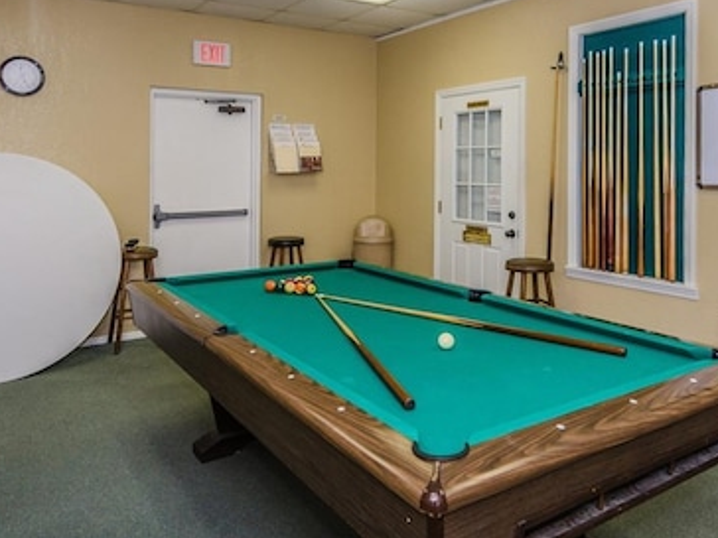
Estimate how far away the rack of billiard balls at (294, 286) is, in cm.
327.7
